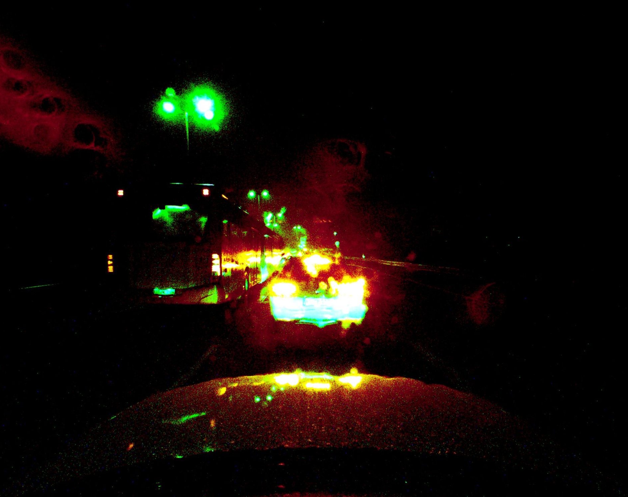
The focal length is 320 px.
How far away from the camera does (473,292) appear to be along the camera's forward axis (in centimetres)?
1103

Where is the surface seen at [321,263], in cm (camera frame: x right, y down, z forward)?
(14, 27, 587)

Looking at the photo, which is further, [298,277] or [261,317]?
[261,317]

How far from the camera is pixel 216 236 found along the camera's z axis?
707cm

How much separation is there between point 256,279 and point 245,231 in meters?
2.59

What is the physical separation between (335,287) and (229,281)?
3.22 metres

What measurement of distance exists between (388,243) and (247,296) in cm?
2998

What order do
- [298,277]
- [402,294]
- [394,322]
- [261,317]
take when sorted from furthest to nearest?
[402,294] → [261,317] → [394,322] → [298,277]

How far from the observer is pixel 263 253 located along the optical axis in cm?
1457

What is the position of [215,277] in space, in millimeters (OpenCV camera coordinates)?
(-2163, 636, 7061)

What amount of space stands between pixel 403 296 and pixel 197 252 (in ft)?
22.4

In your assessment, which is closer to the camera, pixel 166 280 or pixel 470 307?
pixel 166 280

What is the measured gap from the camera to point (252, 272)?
37.1 feet

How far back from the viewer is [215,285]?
7.03 metres

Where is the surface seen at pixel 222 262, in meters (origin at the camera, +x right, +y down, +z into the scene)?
(-2.04, 0.31, 7.21)

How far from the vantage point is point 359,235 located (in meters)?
62.4

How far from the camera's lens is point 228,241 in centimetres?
764

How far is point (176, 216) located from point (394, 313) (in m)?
5.54

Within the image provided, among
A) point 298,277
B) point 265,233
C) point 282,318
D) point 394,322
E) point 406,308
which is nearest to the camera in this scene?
point 282,318

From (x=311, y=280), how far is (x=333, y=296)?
457 millimetres

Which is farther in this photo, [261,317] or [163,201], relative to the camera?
[261,317]

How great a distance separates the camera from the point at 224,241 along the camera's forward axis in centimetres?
727

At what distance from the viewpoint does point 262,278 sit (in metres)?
14.2
